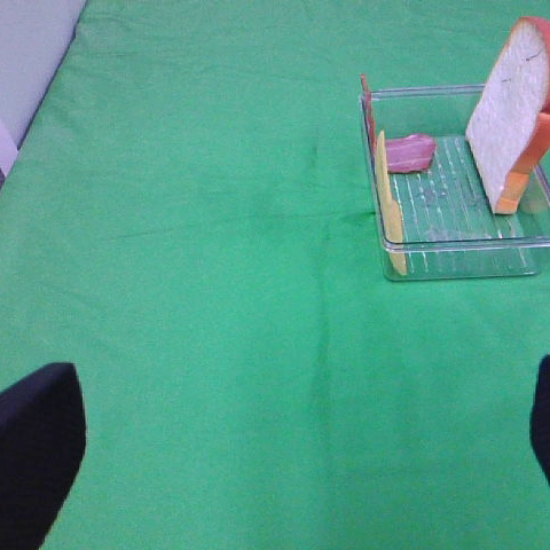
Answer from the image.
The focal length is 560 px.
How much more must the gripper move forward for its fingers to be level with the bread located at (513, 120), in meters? 0.35
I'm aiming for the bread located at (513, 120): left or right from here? right
